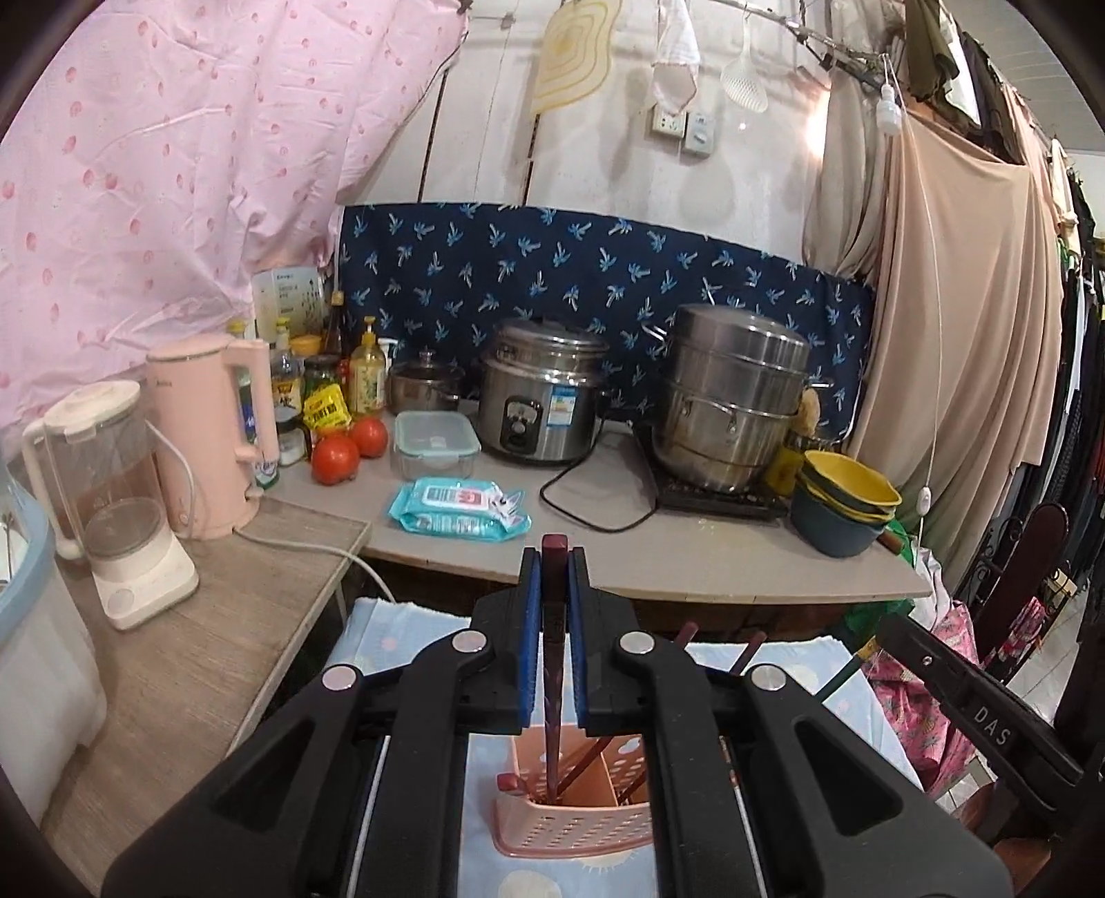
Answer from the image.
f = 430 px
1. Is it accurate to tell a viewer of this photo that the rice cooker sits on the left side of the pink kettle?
No.
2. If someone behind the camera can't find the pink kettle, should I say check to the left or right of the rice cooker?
Left.
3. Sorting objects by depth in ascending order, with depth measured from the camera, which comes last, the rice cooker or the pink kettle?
The rice cooker.
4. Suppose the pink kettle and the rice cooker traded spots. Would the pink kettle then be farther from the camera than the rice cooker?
Yes.
